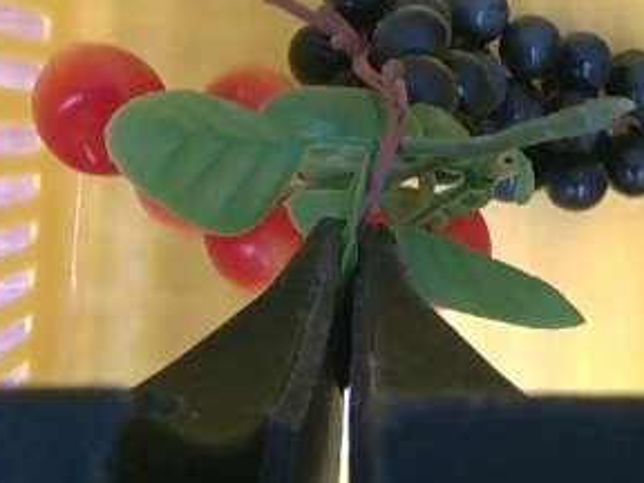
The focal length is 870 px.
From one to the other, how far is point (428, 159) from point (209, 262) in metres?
0.140

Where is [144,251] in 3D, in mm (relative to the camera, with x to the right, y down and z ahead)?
(-56, 2, 285)

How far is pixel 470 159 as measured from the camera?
16.6cm

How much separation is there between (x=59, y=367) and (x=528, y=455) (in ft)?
0.894

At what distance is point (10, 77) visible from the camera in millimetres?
242

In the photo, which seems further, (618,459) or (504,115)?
(504,115)

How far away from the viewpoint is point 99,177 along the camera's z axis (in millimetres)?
281

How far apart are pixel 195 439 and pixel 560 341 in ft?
0.856

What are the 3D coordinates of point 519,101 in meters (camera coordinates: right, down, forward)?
(0.056, -0.039, 0.240)

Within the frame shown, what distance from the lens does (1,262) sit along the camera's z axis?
25.0 cm

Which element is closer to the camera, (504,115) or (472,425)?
(472,425)

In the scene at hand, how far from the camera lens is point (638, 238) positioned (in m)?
0.284

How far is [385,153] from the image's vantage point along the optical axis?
14.9 cm

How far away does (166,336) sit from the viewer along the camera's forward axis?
11.39 inches

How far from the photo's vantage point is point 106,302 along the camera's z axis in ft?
0.942

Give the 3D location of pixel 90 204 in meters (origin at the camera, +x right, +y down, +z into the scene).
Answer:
(-0.073, -0.012, 0.282)

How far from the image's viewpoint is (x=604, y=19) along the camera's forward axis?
0.272m

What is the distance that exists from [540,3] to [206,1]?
0.107m

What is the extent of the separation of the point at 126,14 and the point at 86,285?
87 mm
